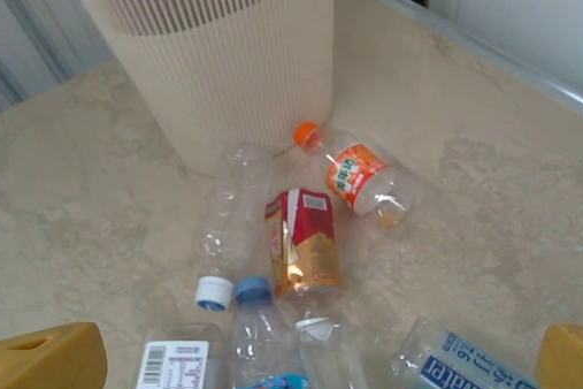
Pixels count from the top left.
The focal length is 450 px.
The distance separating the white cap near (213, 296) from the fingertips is 12.3 inches.
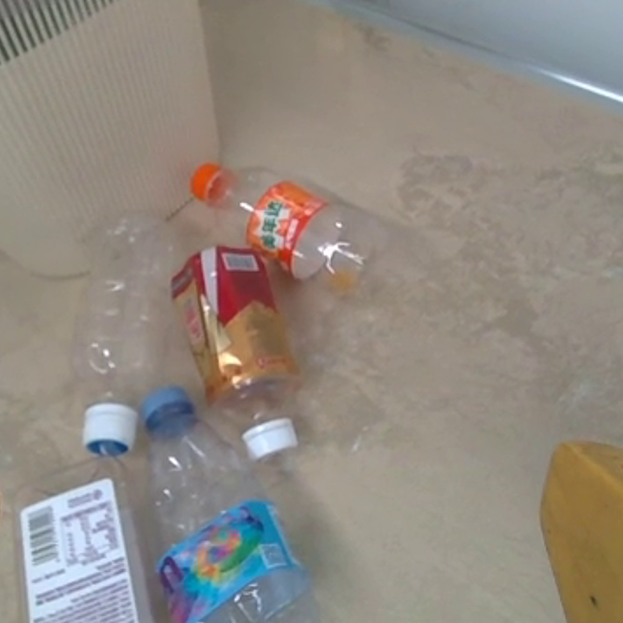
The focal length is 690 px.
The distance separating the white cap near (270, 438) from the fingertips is 12.5 inches.
